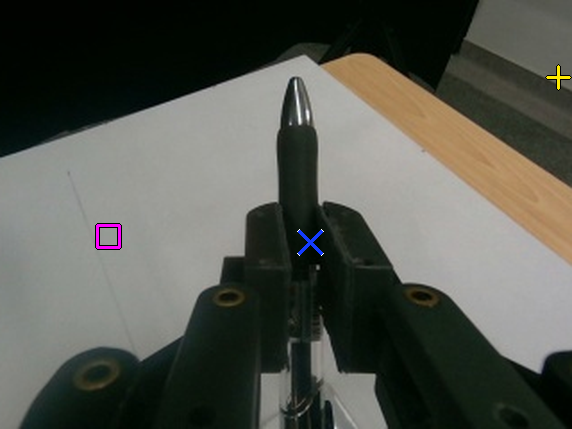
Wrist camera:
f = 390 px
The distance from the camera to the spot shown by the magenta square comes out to 30.1 centimeters.
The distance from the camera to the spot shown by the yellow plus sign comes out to 150.8 centimeters.
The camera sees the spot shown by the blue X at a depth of 9.9 centimeters.
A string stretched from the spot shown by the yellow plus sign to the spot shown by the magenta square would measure 175.9 centimeters.
